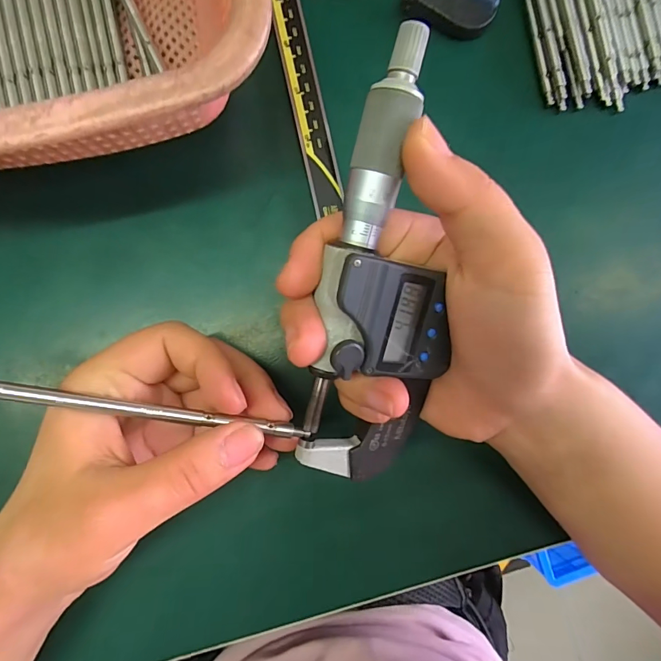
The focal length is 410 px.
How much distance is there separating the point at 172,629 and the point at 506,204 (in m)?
0.24

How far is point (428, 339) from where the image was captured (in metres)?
0.15

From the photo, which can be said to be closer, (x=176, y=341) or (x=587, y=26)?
(x=176, y=341)

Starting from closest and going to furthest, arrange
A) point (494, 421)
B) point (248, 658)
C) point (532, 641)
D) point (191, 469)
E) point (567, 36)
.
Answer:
point (191, 469) < point (494, 421) < point (567, 36) < point (248, 658) < point (532, 641)

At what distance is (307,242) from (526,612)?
4.365ft

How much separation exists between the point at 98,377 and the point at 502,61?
0.26 metres

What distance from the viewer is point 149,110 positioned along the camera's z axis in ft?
0.46

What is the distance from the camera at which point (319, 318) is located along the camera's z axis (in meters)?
0.14

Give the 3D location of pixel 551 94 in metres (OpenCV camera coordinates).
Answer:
(0.121, -0.129, 0.226)

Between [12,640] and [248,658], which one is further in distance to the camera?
[248,658]

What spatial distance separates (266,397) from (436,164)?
101 mm

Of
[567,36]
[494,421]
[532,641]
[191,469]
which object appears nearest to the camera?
[191,469]

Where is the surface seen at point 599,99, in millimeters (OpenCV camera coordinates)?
(148, -127, 228)

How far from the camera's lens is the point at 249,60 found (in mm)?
146

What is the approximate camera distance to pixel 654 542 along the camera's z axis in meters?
0.17

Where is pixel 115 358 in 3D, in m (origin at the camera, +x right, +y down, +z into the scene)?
(-0.079, 0.010, 0.152)

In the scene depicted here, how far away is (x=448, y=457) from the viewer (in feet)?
0.72

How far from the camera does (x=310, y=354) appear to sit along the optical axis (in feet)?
0.46

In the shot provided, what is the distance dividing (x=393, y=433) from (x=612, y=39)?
0.784ft

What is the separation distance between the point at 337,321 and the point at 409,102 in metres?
0.07

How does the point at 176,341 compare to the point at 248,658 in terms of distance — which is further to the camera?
the point at 248,658

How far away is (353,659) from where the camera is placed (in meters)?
0.25

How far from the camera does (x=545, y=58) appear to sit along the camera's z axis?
224 mm
